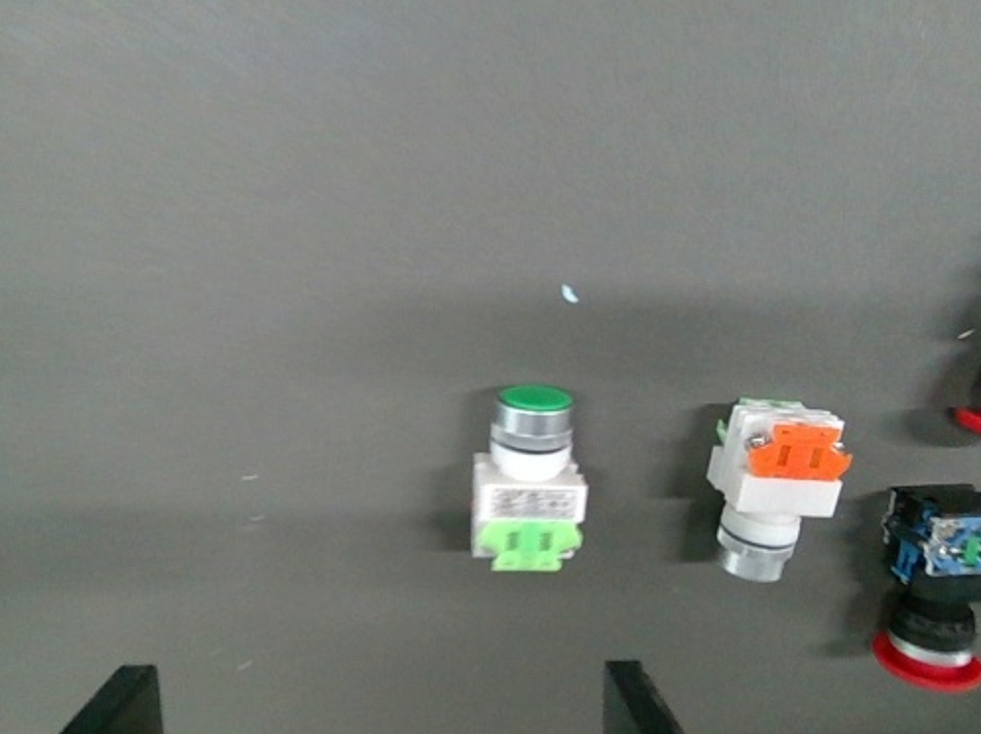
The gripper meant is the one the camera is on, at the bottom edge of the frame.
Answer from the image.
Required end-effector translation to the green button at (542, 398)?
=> 48 millimetres to the right, 62 millimetres up, 107 millimetres forward
